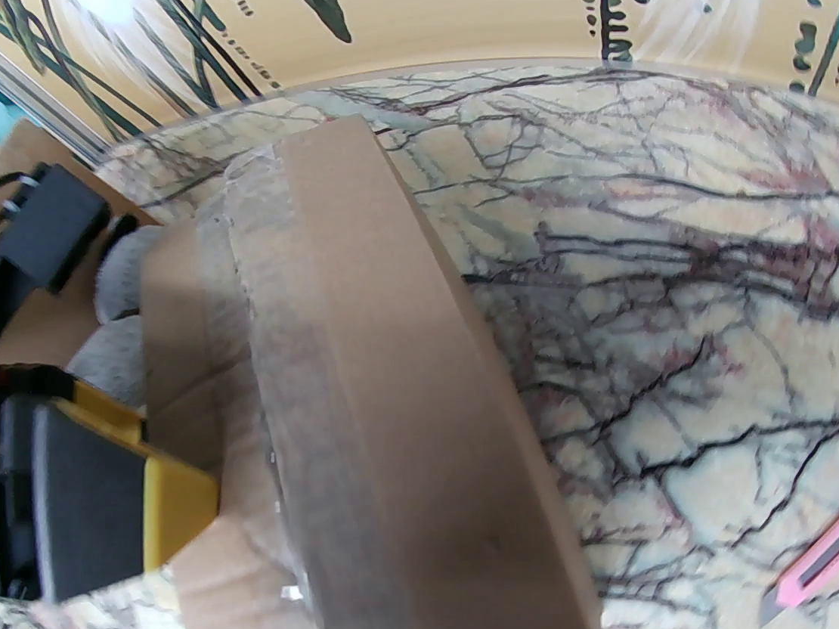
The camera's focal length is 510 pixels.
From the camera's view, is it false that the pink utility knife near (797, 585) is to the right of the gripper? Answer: No
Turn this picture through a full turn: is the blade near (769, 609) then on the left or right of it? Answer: Right
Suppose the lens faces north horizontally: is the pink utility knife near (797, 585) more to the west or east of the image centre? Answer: East
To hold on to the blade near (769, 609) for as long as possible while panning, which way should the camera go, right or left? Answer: Right
